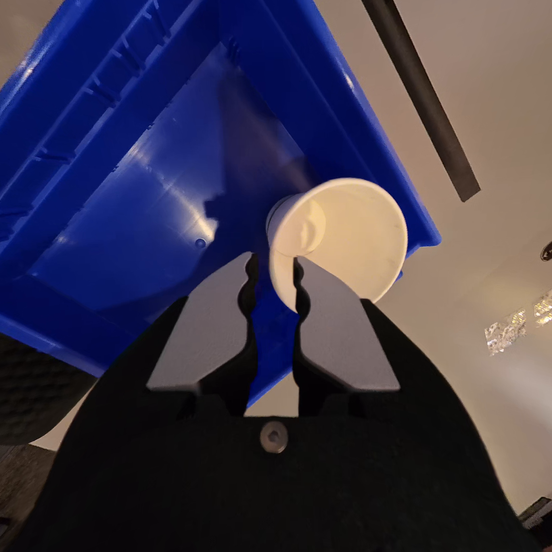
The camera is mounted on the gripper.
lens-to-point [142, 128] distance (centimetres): 18
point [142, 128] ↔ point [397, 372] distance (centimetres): 23
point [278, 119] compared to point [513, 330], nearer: point [278, 119]
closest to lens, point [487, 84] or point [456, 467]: point [456, 467]
